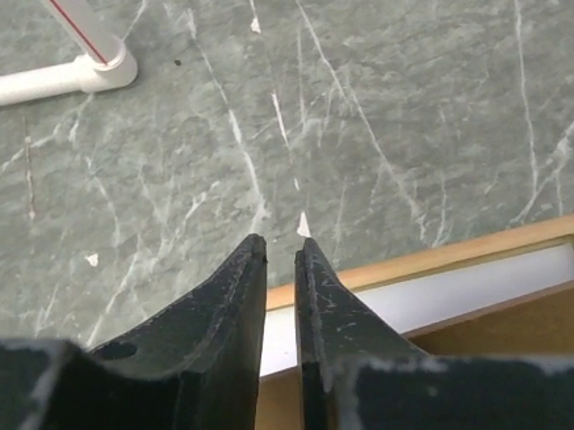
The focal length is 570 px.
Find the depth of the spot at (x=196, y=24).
It's roughly 20.5 inches from the lens.

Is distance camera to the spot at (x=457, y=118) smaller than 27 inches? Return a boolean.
true

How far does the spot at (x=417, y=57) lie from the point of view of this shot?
19.7 inches.

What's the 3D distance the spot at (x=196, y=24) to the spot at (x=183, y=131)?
It comes to 4.2 inches.

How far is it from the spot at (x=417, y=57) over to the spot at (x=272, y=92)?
Looks like 5.3 inches.

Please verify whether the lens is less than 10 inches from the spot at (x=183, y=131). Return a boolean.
false

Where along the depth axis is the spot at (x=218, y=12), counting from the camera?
Its depth is about 20.5 inches.

